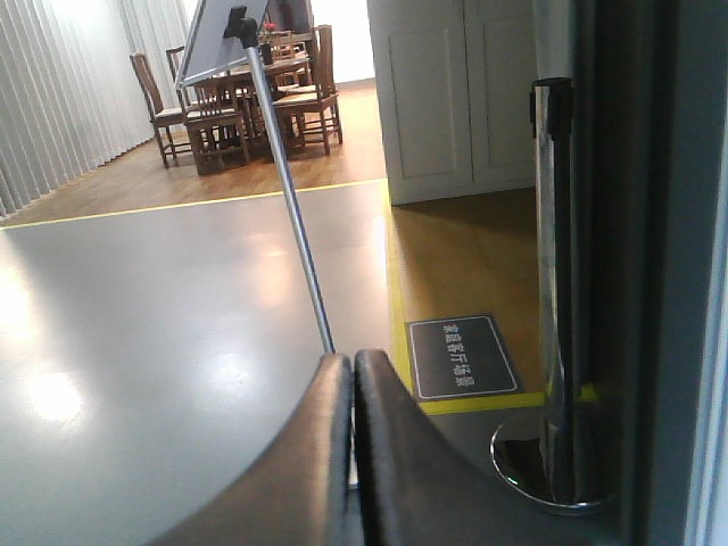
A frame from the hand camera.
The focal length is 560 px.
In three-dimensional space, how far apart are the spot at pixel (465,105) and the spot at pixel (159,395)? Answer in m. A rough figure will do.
approx 2.0 m
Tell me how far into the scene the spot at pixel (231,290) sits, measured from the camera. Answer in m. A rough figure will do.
It's 2.6 m away.
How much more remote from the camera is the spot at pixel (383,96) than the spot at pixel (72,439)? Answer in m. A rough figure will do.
by 1.2 m
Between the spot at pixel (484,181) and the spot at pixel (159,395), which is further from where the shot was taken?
That's the spot at pixel (484,181).
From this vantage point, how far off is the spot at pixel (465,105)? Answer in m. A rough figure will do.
I'd estimate 2.9 m.
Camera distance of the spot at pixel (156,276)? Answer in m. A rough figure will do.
Depth: 2.9 m.
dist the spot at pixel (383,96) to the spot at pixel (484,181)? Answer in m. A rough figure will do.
approx 0.7 m
